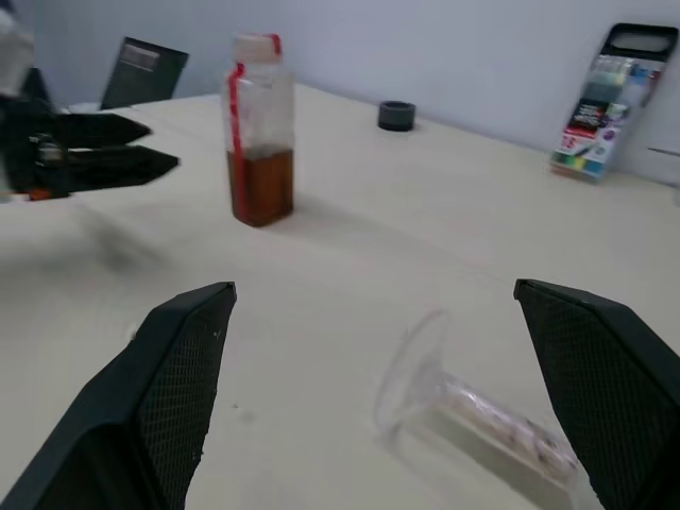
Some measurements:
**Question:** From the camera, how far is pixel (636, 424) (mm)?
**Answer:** ~63 mm

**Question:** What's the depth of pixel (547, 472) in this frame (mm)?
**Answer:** ~207 mm

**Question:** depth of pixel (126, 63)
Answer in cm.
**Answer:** ~117.8 cm

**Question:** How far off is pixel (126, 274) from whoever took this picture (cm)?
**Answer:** ~32.4 cm

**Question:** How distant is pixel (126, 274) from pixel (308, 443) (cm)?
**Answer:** ~20.1 cm

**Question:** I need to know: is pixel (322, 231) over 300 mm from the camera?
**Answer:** yes

